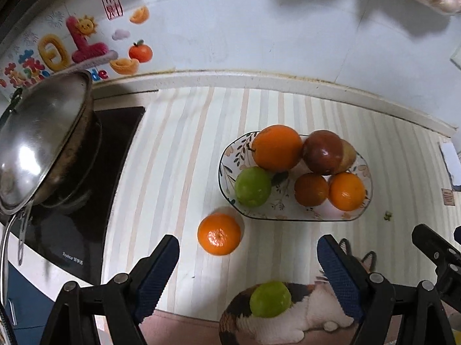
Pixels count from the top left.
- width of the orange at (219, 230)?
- Best guess: 6.2cm.
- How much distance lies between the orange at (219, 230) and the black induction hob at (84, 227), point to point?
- Just about 28.7cm.
